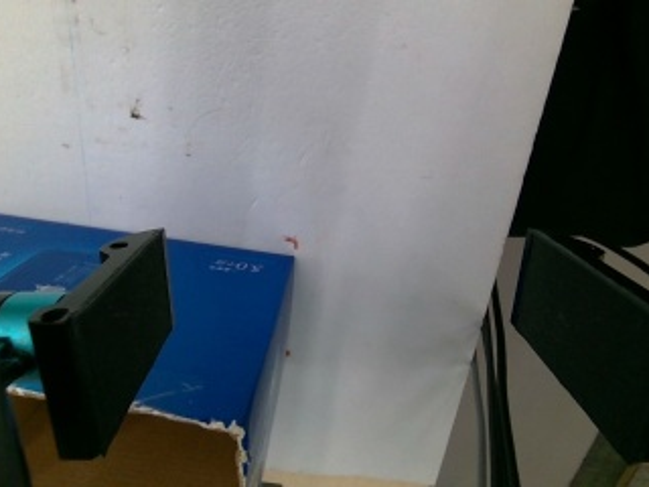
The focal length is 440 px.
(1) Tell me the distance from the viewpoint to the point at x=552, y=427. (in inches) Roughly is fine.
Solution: 49 inches
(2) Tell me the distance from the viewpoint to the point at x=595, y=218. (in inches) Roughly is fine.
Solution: 15 inches
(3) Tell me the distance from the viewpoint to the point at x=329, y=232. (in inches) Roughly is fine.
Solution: 12 inches
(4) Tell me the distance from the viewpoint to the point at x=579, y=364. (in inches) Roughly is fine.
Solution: 3 inches
